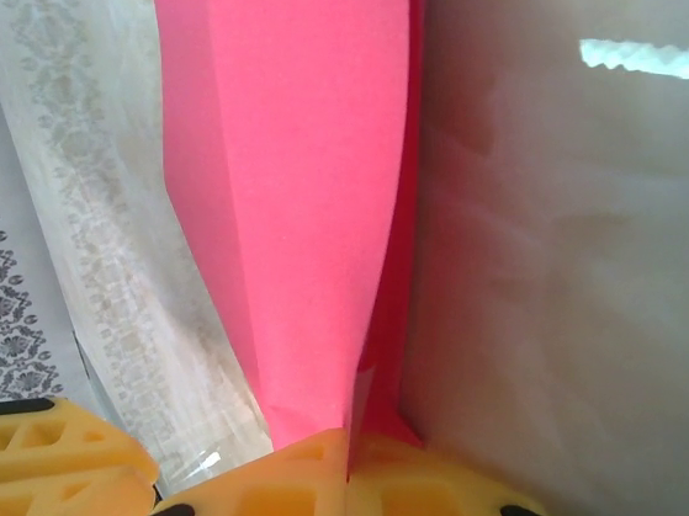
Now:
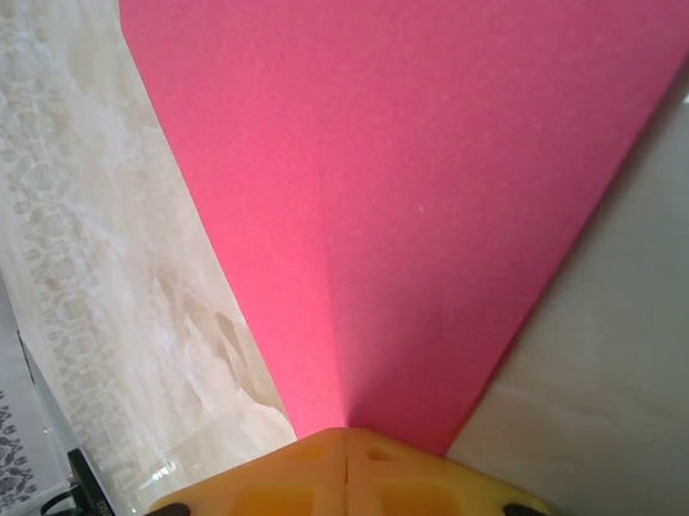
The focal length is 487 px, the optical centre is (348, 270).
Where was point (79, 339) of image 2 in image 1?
[130, 355]
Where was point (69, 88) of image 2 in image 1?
[119, 165]
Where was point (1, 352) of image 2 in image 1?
[60, 350]
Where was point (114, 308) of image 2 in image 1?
[160, 341]
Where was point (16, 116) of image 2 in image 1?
[72, 166]
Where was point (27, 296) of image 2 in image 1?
[82, 306]
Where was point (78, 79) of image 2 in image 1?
[126, 162]
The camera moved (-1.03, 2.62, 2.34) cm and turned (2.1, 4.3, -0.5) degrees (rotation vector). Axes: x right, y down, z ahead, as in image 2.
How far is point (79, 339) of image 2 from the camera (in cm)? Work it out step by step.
Match in image 1: (130, 355)
Lens distortion: small
Without the rotation = (130, 355) rotated by (-2.1, -4.3, 0.5) degrees = (82, 375)
Parallax in y = 375 - 339 = 36 px
Pixels from centre = 375 - 270 = 105 px
Depth = (focal length · move down - pixels from centre · move ahead) / parallax = (487 · 2.62 - 105 · 2.34) / 36 = (1275.94 - 245.7) / 36 = 1030.24 / 36 = 28.6 cm
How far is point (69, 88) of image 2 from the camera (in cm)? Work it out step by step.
Match in image 1: (119, 165)
Lens distortion: small
Without the rotation = (119, 165) rotated by (-2.1, -4.3, 0.5) degrees = (75, 178)
Parallax in y = 178 - 88 = 90 px
Pixels from centre = 178 - 270 = -92 px
Depth = (focal length · move down - pixels from centre · move ahead) / parallax = (487 · 2.62 - (-92) · 2.34) / 90 = (1275.94 - (-215.28)) / 90 = 1491.22 / 90 = 16.6 cm
